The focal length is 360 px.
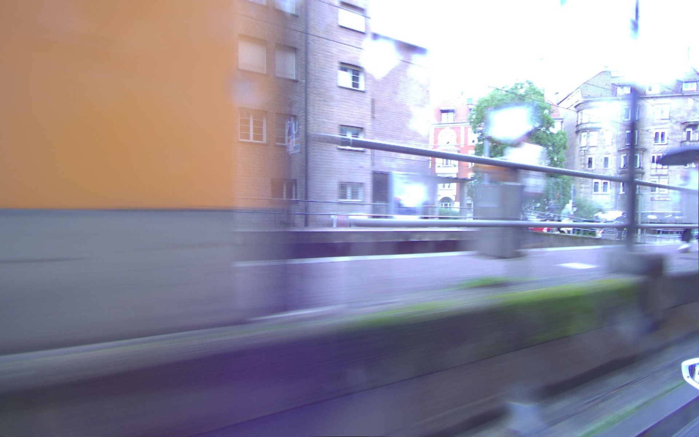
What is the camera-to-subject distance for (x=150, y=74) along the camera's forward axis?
1.40 meters

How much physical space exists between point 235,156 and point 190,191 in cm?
22

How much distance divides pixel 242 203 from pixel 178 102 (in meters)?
0.48

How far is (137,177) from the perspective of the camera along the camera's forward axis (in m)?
1.28

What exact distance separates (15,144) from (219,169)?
1.95 ft

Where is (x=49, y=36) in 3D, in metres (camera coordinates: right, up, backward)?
(-0.93, 0.54, -1.10)

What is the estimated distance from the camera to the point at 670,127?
51.0 m

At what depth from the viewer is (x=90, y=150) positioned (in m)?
1.19

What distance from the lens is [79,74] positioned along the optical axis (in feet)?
4.29

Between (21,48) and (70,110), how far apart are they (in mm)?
253

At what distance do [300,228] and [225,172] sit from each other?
0.49m

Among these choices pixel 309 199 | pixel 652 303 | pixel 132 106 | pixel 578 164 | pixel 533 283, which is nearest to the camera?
pixel 132 106

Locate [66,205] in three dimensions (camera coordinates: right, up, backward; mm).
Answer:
(-899, 47, -1128)

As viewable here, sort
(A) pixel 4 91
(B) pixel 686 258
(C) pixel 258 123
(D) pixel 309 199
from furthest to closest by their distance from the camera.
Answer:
1. (B) pixel 686 258
2. (D) pixel 309 199
3. (C) pixel 258 123
4. (A) pixel 4 91

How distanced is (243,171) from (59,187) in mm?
658

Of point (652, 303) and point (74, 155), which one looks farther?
point (652, 303)

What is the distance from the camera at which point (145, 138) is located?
1.41 metres

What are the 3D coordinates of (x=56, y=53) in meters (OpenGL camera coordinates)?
(-0.91, 0.50, -1.11)

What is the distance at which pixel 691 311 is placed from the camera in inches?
168

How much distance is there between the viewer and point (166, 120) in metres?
1.29

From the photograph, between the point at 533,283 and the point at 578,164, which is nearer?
the point at 533,283

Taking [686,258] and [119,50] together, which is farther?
[686,258]

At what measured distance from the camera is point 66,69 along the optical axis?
3.86ft
